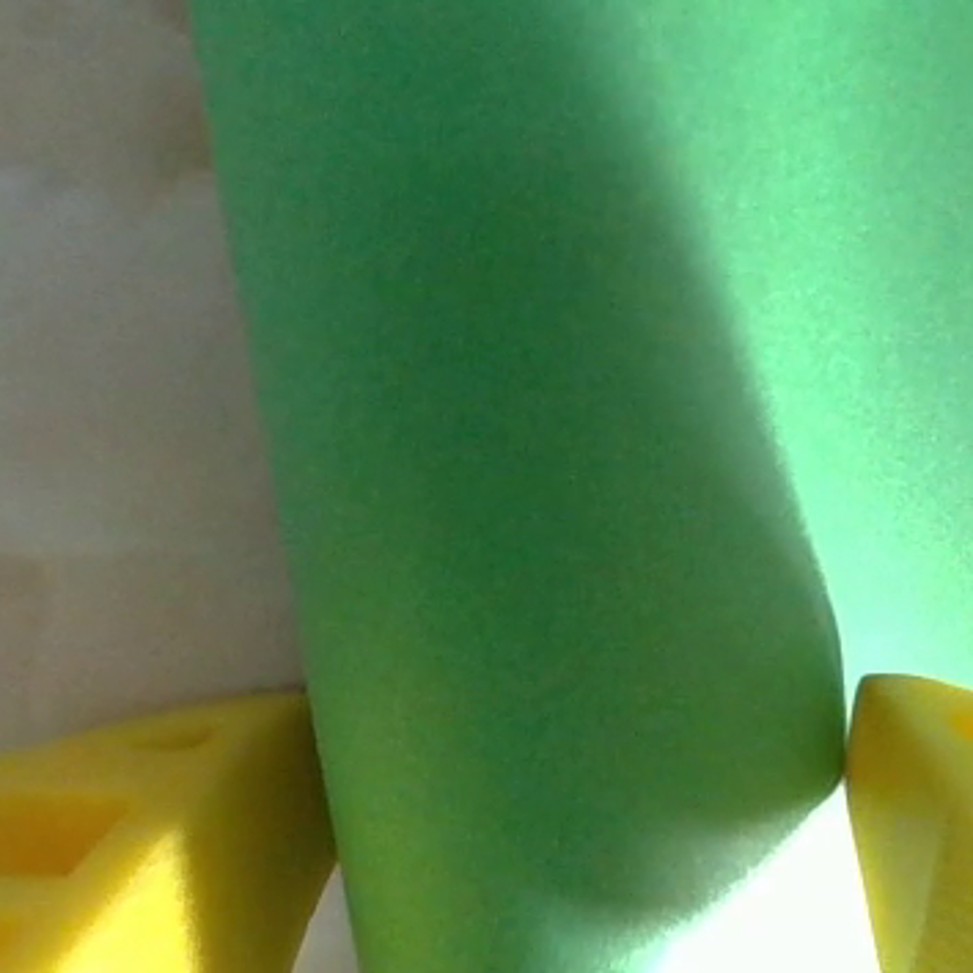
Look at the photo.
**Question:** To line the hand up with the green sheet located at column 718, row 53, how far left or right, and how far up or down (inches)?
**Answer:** 0 inches to the right, then 2 inches up

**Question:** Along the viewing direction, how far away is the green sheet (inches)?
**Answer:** 3 inches

